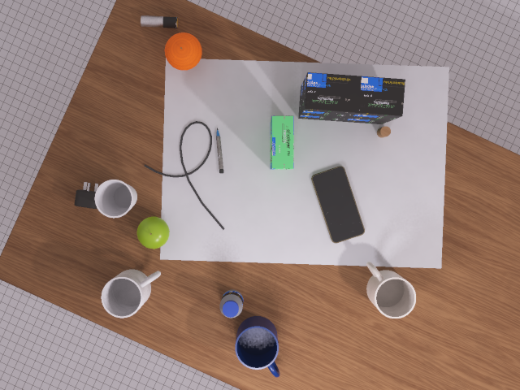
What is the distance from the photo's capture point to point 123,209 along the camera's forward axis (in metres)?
1.432

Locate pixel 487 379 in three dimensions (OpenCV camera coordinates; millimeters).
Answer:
(449, 366, 1464)

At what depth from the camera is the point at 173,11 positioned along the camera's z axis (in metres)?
1.443

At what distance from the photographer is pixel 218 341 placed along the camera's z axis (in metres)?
1.462

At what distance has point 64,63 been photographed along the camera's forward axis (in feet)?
6.857

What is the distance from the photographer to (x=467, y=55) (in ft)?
6.857

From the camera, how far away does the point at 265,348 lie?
1.458m

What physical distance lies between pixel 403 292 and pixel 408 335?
3.48 inches

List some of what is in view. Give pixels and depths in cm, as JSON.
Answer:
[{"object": "box", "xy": [351, 98], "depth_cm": 123.6}]

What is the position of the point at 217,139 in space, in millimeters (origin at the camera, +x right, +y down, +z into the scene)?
(-83, -108, 1442)

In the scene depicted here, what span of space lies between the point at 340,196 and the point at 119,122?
1.495 feet

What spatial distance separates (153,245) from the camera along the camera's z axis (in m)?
1.407

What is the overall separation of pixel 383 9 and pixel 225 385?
1158 millimetres

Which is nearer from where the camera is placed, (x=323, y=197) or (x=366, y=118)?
(x=366, y=118)

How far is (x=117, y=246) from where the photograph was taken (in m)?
1.456

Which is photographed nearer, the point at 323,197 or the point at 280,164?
the point at 280,164

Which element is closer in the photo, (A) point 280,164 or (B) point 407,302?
(A) point 280,164

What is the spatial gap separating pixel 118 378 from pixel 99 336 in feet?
0.427
